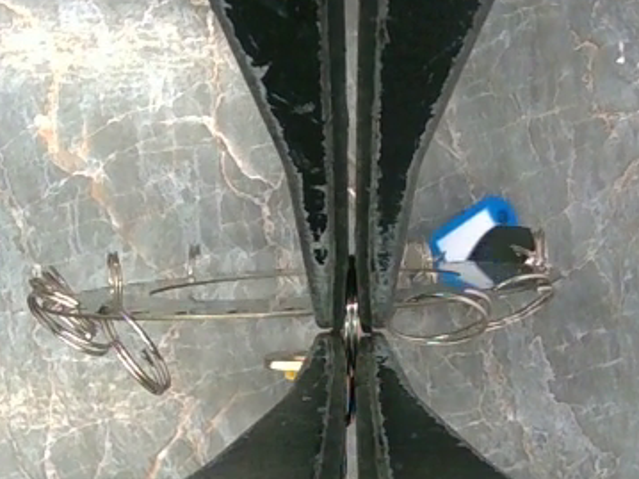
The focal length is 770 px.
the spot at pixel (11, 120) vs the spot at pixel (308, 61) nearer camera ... The spot at pixel (308, 61)
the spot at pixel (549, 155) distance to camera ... 327 millimetres
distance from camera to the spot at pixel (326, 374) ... 119 millimetres
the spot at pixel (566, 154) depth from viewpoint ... 328 millimetres
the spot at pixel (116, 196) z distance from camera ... 317 millimetres
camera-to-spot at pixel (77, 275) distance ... 316 millimetres
